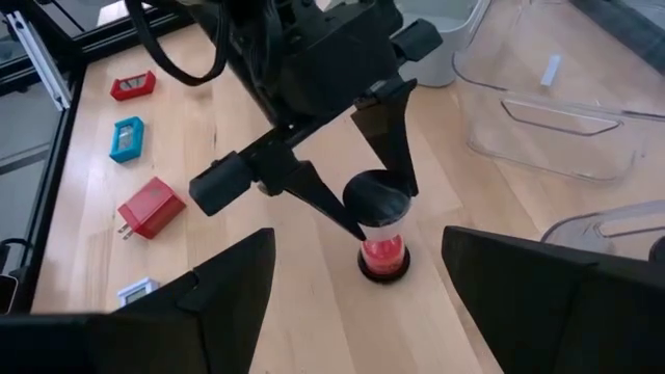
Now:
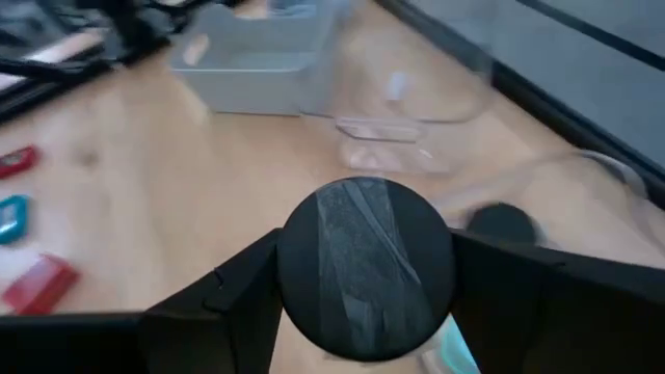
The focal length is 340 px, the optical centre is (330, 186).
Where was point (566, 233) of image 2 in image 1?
out of view
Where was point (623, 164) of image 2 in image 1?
out of view
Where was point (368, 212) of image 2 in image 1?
moved
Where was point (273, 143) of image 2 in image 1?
hidden
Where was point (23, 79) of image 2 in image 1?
[148, 7]
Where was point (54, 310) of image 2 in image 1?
[161, 233]
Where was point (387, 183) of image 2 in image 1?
moved
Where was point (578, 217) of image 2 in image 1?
out of view
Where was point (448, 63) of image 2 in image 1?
[619, 52]
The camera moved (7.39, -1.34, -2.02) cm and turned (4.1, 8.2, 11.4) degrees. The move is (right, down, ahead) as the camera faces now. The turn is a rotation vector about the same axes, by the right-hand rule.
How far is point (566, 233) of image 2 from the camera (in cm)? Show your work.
Same point in image 1: out of view, so can't triangulate
Depth by eye ≈ 29.9 cm
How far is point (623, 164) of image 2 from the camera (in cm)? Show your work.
Same point in image 1: out of view, so can't triangulate
Depth by eye ≈ 30.9 cm
